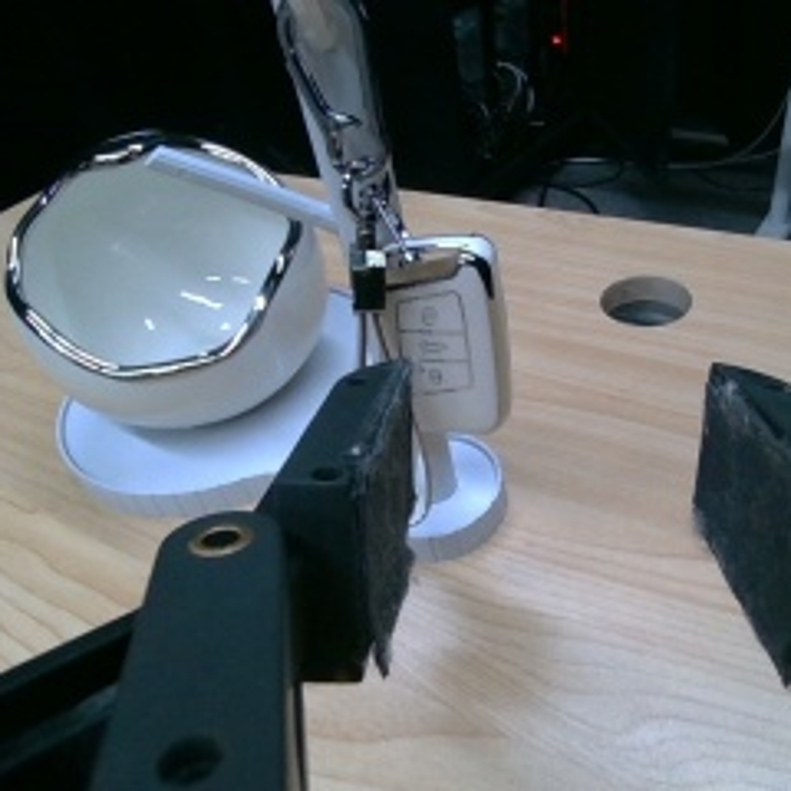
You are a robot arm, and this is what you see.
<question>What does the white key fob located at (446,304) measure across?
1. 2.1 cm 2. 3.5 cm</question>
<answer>2</answer>
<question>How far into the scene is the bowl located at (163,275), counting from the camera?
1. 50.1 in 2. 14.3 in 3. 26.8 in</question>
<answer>2</answer>
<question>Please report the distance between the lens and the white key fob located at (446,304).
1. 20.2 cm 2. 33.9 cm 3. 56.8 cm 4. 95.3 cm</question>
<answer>1</answer>
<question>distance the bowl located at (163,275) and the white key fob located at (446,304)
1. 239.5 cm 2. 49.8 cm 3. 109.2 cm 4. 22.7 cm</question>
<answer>4</answer>
